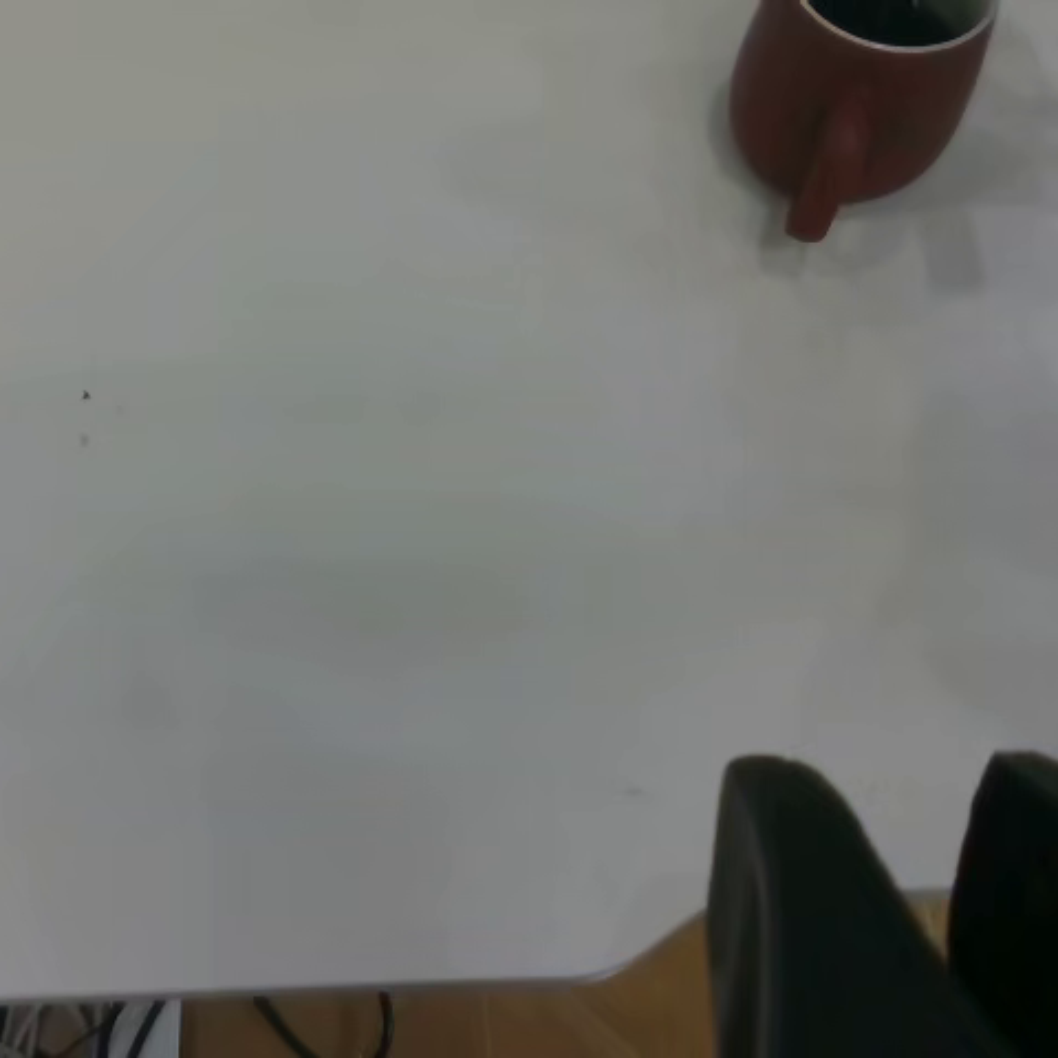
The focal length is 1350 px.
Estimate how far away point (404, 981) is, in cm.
44.7
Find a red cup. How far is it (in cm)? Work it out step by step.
Location: (856, 100)
Edge pixels: (730, 121), (959, 121)
Span in pixels = 959 - 730 = 229 px
True span ≈ 9.1 cm
Depth = focal length * true span / span in pixels = 1350 * 9.1 / 229 = 53.6 cm
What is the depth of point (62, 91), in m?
0.616
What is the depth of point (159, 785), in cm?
47.6
